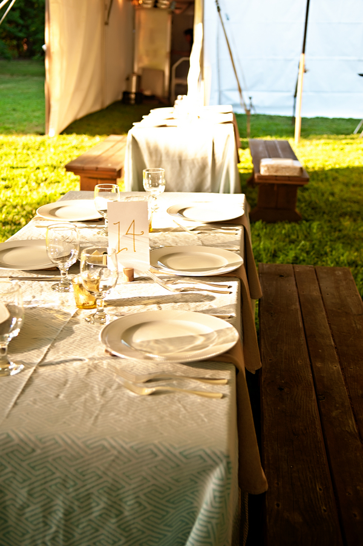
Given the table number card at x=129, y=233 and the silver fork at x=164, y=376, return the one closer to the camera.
the silver fork

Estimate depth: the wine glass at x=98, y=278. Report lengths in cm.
approx. 164.9 centimeters

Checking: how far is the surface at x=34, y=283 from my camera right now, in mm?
approx. 1883 millimeters

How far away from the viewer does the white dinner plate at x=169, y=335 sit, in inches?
approx. 63.4 inches

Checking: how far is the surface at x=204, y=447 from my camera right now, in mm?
approx. 1348 millimeters

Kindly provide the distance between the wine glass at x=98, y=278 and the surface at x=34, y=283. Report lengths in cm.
approx. 29.3 centimeters

